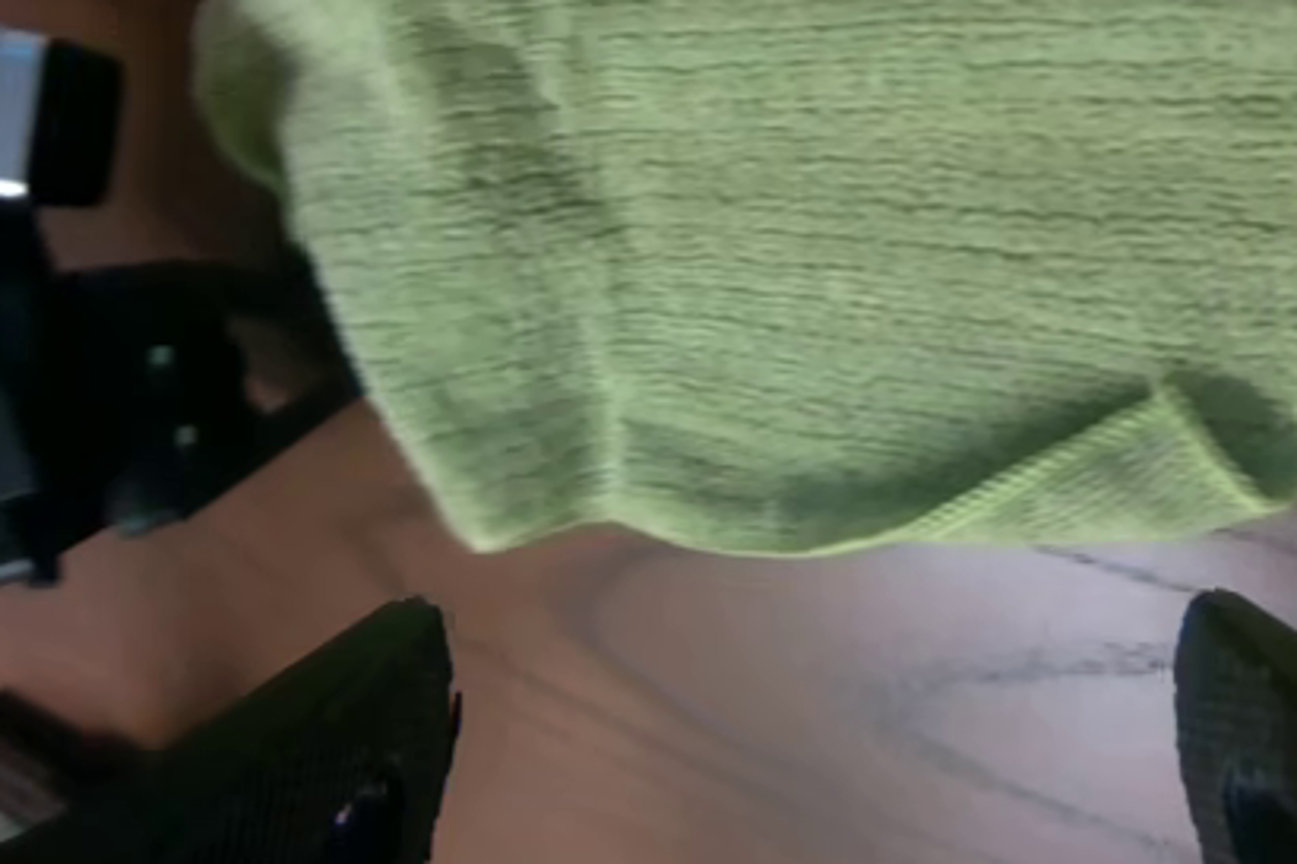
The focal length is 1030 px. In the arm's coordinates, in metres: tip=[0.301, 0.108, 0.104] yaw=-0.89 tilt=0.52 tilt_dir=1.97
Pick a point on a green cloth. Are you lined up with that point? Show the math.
Green cloth: at (770, 58)
Where the gripper would land: (1100, 327)
Error right in the image ≈ -0.070 m
Error up in the image ≈ 0.047 m
Image right, in the arm's axes = (cos(yaw), sin(yaw)) = (cos(-0.89), sin(-0.89)) = (0.629, -0.777)
Image up, in the arm's axes = (-sin(yaw), cos(yaw)) = (0.777, 0.629)
Move = error right × image right + error up × image up = -0.070 × (0.629, -0.777) + 0.047 × (0.777, 0.629) = (-0.008, 0.084) m
Target = tip + move = (0.301, 0.108) + (-0.008, 0.084) = (0.293, 0.192) m
Length of the move = √((-0.008)² + 0.084²) = 0.084 m
Lined up (within 0.02 m)? 0.084 ≥ 0.02, so no
